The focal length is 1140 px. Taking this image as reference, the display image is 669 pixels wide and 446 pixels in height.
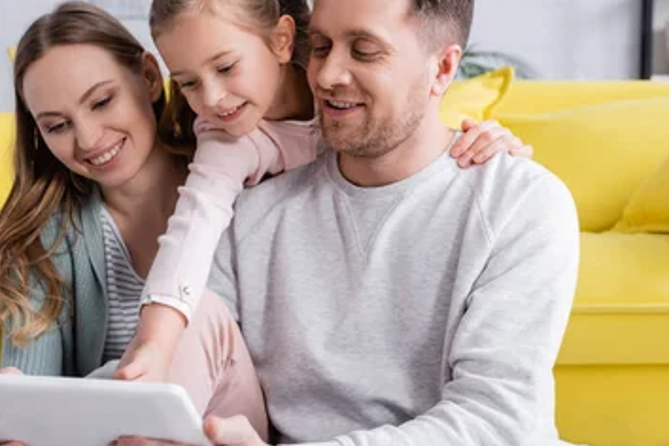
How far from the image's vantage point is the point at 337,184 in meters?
1.45

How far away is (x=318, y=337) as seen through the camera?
1.37 meters

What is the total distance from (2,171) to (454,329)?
1.55m

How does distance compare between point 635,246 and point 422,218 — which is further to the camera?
point 635,246

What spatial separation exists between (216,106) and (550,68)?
3.36m

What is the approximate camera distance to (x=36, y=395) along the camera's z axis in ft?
3.53

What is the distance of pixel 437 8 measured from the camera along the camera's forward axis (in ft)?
4.53

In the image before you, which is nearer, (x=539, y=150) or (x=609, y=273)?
(x=609, y=273)

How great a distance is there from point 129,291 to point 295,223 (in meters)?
0.32

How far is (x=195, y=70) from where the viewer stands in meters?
1.48

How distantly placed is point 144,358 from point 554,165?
133 centimetres

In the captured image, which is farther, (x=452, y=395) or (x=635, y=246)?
(x=635, y=246)

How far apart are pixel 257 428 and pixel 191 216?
271 mm

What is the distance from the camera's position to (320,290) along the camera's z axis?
1.40 metres

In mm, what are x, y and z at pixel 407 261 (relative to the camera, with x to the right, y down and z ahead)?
(86, 46, 1361)

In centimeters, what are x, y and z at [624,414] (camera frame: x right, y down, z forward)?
(49, 32, 193)

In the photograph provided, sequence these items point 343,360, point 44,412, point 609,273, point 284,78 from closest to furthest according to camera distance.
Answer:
1. point 44,412
2. point 343,360
3. point 284,78
4. point 609,273

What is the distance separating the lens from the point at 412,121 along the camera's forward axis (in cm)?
137

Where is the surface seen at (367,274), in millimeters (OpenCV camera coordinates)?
(39, 62, 1365)

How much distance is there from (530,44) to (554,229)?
3.46m

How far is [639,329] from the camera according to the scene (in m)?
1.88

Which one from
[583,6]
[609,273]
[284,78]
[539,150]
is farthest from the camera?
[583,6]

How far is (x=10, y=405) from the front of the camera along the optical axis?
3.67ft
